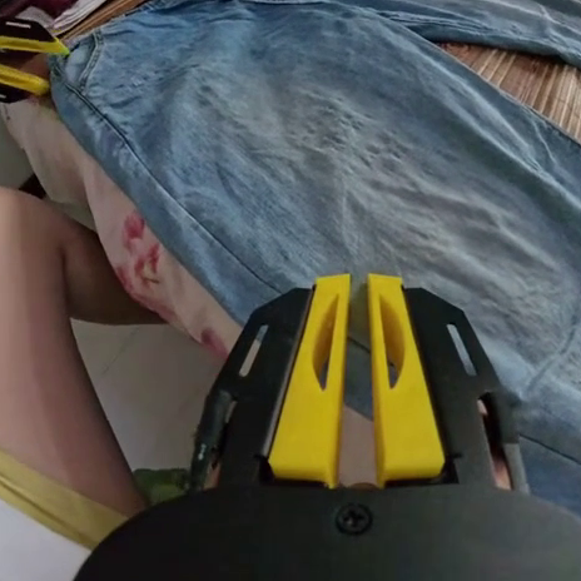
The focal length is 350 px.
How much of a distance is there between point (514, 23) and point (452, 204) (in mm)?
362

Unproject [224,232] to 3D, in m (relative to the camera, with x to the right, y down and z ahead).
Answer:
(-0.052, -0.044, 0.276)

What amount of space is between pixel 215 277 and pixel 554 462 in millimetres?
268

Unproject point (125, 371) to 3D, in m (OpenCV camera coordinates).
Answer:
(-0.484, 0.242, 0.994)

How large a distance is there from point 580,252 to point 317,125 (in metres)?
0.250

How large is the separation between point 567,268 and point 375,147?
0.186 metres

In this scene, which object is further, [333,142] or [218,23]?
[218,23]

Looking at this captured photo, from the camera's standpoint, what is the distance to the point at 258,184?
28.5 cm

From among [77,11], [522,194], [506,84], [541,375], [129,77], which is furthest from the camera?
[77,11]

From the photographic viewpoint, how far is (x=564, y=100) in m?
0.277

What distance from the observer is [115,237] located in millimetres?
391

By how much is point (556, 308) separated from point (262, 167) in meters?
0.258

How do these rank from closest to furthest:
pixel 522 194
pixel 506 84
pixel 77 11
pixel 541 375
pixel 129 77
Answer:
pixel 541 375 < pixel 522 194 < pixel 506 84 < pixel 129 77 < pixel 77 11

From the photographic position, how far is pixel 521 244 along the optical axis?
226 mm

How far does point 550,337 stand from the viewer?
0.652 ft

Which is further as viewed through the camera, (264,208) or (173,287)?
(173,287)

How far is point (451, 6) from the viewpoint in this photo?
365mm

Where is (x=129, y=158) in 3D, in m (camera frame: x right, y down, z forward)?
(-0.169, -0.128, 0.332)

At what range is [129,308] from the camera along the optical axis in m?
0.572

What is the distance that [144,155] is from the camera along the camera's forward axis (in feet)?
1.070

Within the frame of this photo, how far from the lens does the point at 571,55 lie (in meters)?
0.290

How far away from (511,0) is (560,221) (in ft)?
1.448

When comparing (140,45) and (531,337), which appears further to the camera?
(140,45)
